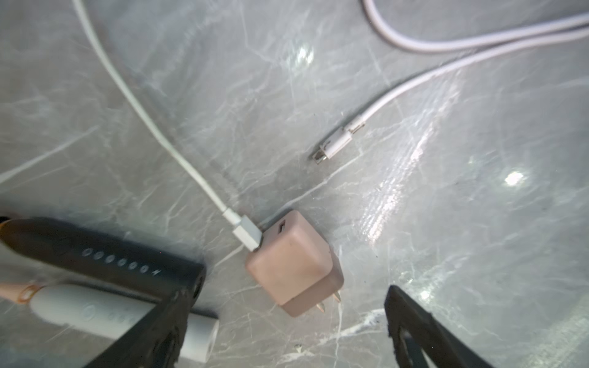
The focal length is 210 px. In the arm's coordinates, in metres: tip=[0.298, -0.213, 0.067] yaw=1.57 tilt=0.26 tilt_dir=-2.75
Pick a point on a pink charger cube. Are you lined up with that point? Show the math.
Pink charger cube: at (293, 264)
Going straight down, the gripper lands at: (292, 269)
Gap right in the image ~ 0.000 m
Gap up in the image ~ 0.002 m
Image right, in the arm's axes = (cos(yaw), sin(yaw)) = (cos(1.57), sin(1.57)) = (0.001, 1.000)
Image up, in the arm's axes = (-sin(yaw), cos(yaw)) = (-1.000, 0.001)
Move = gap right * image right + gap up * image up = 0.000 * (0.001, 1.000) + 0.002 * (-1.000, 0.001) = (-0.002, 0.000) m
New position = tip + move = (0.298, -0.213) + (-0.002, 0.000) = (0.296, -0.213) m
Distance to move = sqrt((-0.002)**2 + 0.000**2) = 0.002 m
Lined up (within 0.02 m)? 0.002 < 0.02, so yes
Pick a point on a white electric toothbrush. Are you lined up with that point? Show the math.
White electric toothbrush: at (111, 313)
Going straight down, the gripper lands at: (292, 269)
Gap right in the image ~ -0.130 m
Gap up in the image ~ -0.048 m
Image right, in the arm's axes = (cos(yaw), sin(yaw)) = (cos(1.57), sin(1.57)) = (0.001, 1.000)
Image up, in the arm's axes = (-sin(yaw), cos(yaw)) = (-1.000, 0.001)
Move = gap right * image right + gap up * image up = -0.130 * (0.001, 1.000) + (-0.048) * (-1.000, 0.001) = (0.048, -0.130) m
New position = tip + move = (0.298, -0.213) + (0.048, -0.130) = (0.346, -0.343) m
Distance to move = sqrt(0.048**2 + (-0.130)**2) = 0.139 m
Lined up (within 0.02 m)? 0.139 >= 0.02, so no
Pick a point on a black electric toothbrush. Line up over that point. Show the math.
Black electric toothbrush: at (105, 254)
Going straight down, the gripper lands at: (292, 269)
Gap right in the image ~ -0.126 m
Gap up in the image ~ -0.004 m
Image right, in the arm's axes = (cos(yaw), sin(yaw)) = (cos(1.57), sin(1.57)) = (0.001, 1.000)
Image up, in the arm's axes = (-sin(yaw), cos(yaw)) = (-1.000, 0.001)
Move = gap right * image right + gap up * image up = -0.126 * (0.001, 1.000) + (-0.004) * (-1.000, 0.001) = (0.004, -0.126) m
New position = tip + move = (0.298, -0.213) + (0.004, -0.126) = (0.302, -0.339) m
Distance to move = sqrt(0.004**2 + (-0.126)**2) = 0.126 m
Lined up before moving (within 0.02 m)? 0.126 >= 0.02, so no
